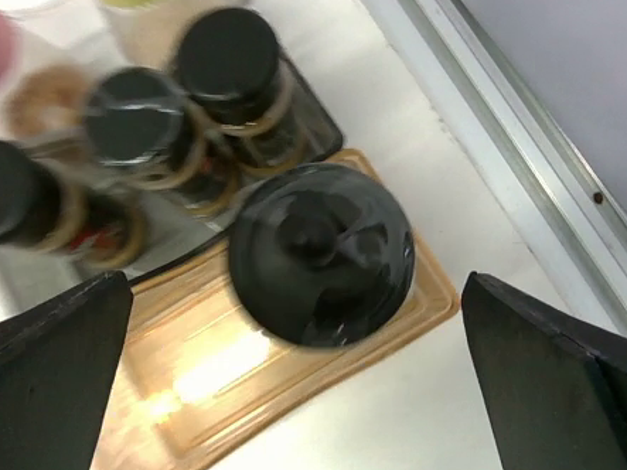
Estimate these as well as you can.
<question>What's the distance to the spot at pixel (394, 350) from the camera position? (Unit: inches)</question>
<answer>10.7 in.</answer>
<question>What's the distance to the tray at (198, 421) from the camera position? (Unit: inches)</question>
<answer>11.1 in.</answer>
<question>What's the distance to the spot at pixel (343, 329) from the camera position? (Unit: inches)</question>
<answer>6.9 in.</answer>
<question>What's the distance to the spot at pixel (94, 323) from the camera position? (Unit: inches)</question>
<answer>4.9 in.</answer>
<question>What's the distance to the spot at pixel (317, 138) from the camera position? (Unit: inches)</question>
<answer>9.4 in.</answer>
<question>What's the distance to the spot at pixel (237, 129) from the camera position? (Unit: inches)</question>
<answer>8.5 in.</answer>
